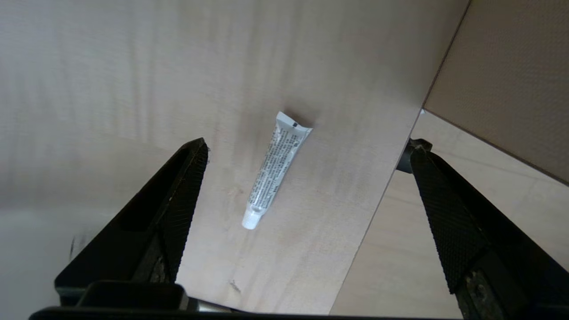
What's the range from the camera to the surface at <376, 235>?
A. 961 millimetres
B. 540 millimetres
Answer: A
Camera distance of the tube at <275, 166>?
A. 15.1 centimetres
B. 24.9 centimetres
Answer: A
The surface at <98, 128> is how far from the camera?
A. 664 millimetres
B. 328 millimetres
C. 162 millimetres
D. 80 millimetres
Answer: C
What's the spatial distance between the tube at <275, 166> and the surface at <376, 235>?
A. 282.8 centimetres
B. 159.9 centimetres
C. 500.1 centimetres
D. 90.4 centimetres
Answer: D
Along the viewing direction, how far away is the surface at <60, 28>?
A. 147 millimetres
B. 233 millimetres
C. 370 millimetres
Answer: A
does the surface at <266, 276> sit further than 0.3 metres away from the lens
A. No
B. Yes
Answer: A
